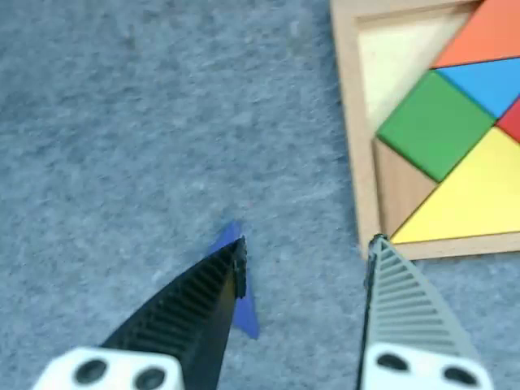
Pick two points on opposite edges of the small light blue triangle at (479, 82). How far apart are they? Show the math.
Actual span ≈ 1.9 cm
Opposite edges: (477, 62), (483, 107)
Span in the image = √((483 − 477)² + (107 − 62)²) = 45 px
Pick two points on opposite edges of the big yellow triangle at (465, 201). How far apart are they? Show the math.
Actual span ≈ 3.6 cm
Opposite edges: (443, 181), (500, 233)
Span in the image = √((500 − 443)² + (233 − 181)²) = 77 px
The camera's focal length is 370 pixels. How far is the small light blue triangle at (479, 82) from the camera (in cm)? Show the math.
Distance from the camera = focal length × actual span / span in the image = 370 × 1.9 / 45 = 15.6 cm
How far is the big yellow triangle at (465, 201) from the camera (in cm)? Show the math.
Distance from the camera = focal length × actual span / span in the image = 370 × 3.6 / 77 = 17.3 cm
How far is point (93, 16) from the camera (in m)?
0.169
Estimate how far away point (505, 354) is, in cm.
18.6
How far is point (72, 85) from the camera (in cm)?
17.7
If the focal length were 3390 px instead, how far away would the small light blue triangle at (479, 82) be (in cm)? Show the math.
Distance from the camera = focal length × actual span / span in the image = 3390 × 1.9 / 45 = 143.1 cm
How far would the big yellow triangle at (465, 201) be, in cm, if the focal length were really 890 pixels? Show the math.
Distance from the camera = focal length × actual span / span in the image = 890 × 3.6 / 77 = 41.6 cm
